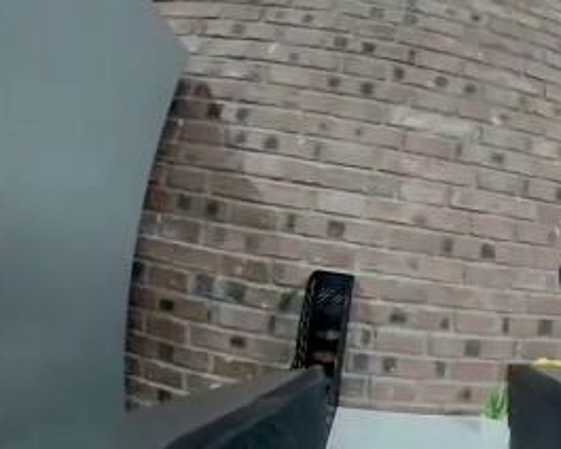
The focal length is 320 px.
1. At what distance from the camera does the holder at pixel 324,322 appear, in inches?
Estimated at 27.4 inches.
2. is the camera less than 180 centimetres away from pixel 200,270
Yes
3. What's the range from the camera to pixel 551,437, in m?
Estimated at 0.051 metres.
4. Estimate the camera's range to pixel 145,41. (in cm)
Its depth is about 61.3 centimetres.
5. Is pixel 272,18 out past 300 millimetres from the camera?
Yes
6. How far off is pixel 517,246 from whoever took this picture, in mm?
Somewhere near 606 millimetres.
